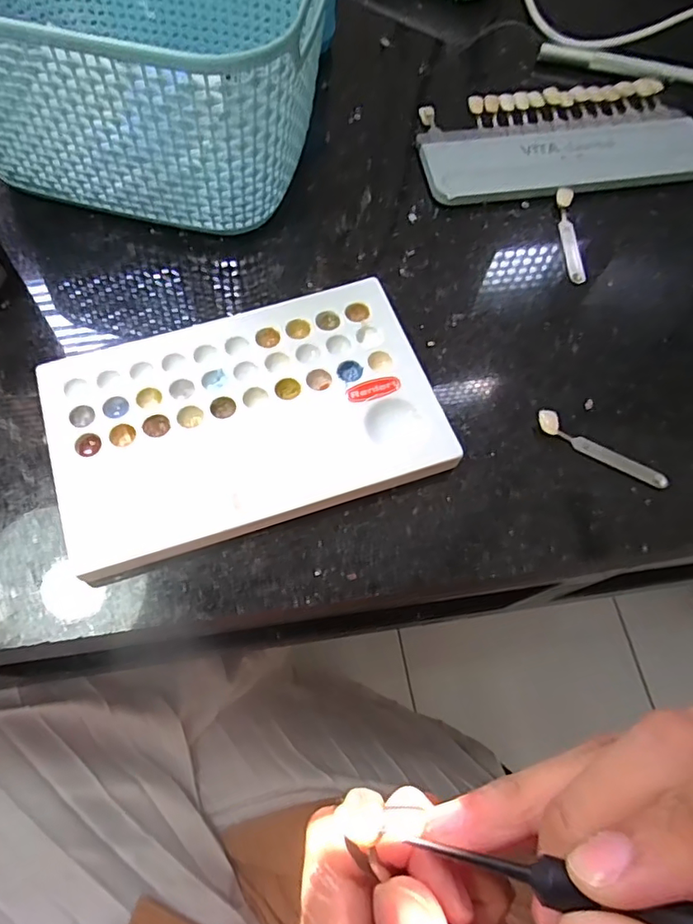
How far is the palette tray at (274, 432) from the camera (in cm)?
22.0
